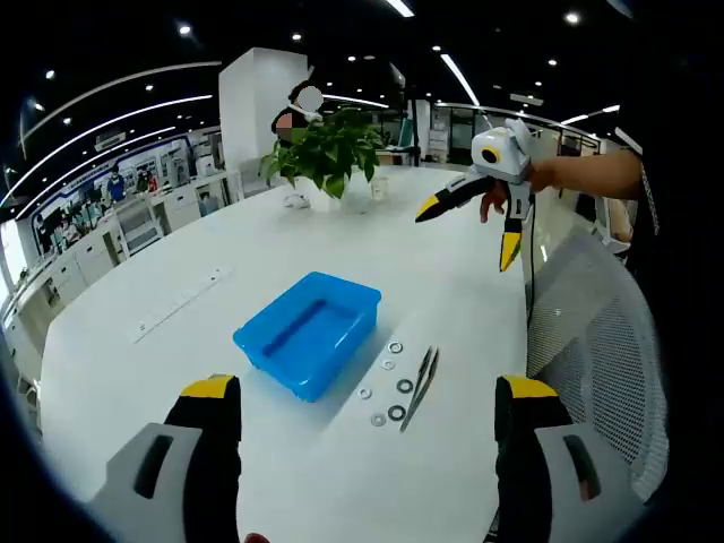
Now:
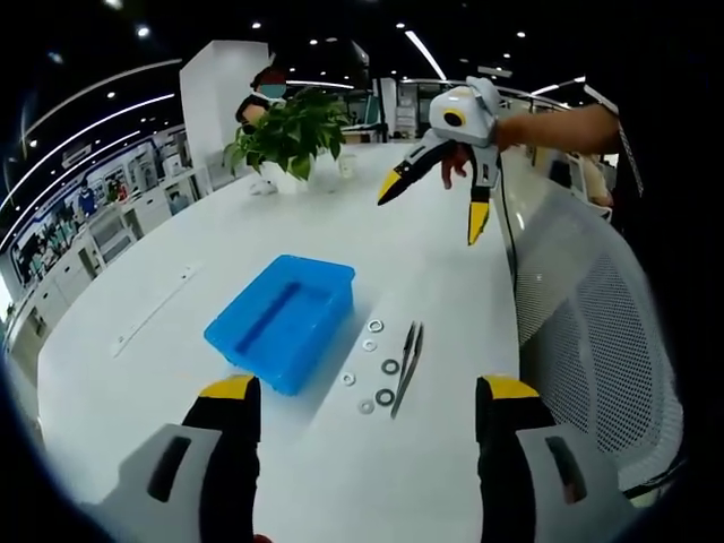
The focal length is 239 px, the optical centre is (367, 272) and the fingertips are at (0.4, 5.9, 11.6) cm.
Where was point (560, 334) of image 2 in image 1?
[566, 370]
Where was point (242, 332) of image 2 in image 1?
[269, 338]
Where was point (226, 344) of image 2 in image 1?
[253, 348]
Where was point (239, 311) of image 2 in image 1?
[268, 319]
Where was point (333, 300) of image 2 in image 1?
[359, 320]
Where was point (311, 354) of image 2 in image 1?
[333, 366]
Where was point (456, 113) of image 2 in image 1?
[492, 151]
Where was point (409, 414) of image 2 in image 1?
[420, 429]
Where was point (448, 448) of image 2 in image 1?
[455, 465]
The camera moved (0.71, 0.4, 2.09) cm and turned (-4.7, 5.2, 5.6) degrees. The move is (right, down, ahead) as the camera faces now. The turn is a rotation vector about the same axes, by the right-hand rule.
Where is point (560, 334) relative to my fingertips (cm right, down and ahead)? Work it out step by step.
Same point in image 1: (566, 370)
Lens distortion: too large to triangulate
Depth by eye ≈ 22.4 cm
Right of the camera ≈ 24.6 cm
Down from the camera ≈ 7.9 cm
From the fingertips = (right, down, depth) - fingertips = (24.6, 7.9, 22.4) - (0.4, 5.9, 11.6) = (24.2, 2.0, 10.8) cm
If I closed now, would that point be between the fingertips? no
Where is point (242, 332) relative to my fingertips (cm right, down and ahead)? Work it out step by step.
Same point in image 1: (269, 338)
Lens distortion: too large to triangulate
Depth by eye ≈ 26.7 cm
Right of the camera ≈ -15.8 cm
Down from the camera ≈ 7.5 cm
From the fingertips = (right, down, depth) - fingertips = (-15.8, 7.5, 26.7) - (0.4, 5.9, 11.6) = (-16.2, 1.6, 15.1) cm
If I closed now, would that point be between the fingertips? no
